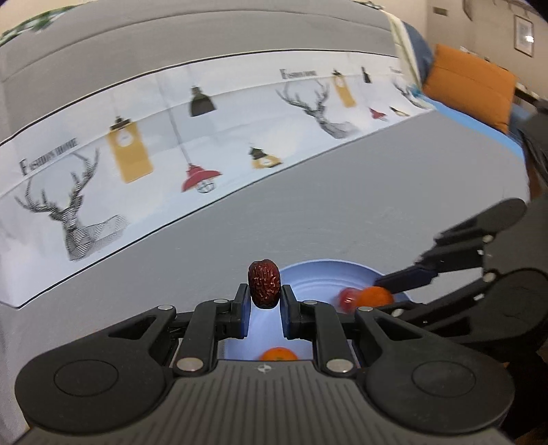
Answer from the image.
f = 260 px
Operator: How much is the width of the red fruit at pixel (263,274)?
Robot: 0.019 m
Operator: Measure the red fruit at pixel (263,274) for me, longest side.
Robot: 0.030 m
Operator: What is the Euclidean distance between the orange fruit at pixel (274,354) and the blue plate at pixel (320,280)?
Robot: 0.110 m
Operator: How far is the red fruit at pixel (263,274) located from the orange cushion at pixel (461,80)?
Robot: 1.465 m
